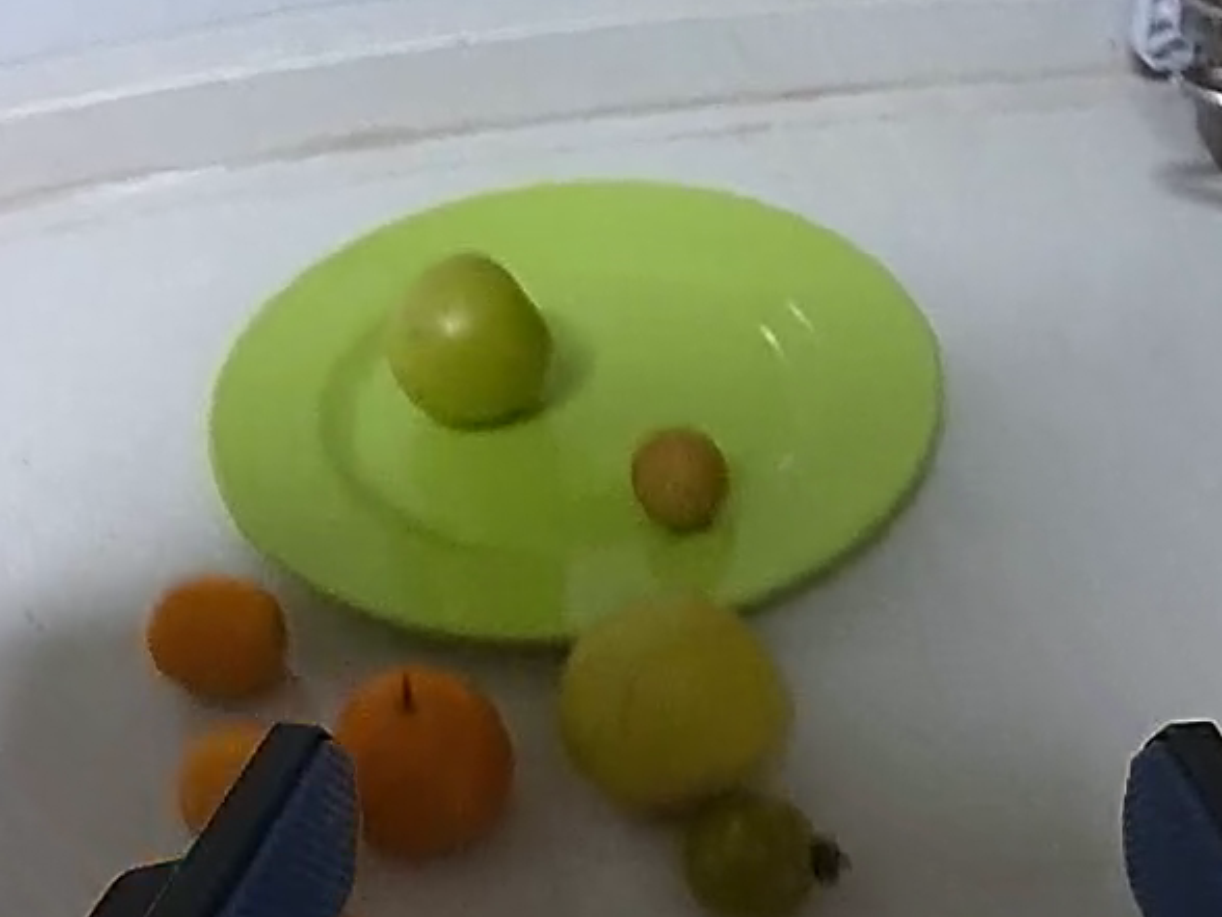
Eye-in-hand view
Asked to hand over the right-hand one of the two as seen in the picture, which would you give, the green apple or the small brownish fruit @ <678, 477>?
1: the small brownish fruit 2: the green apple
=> 1
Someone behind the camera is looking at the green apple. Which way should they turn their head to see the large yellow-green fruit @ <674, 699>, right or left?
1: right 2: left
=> 1
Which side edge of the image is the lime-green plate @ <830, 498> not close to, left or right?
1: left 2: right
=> 1
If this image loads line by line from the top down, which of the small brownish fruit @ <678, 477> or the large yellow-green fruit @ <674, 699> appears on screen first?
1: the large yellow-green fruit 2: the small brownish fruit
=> 2
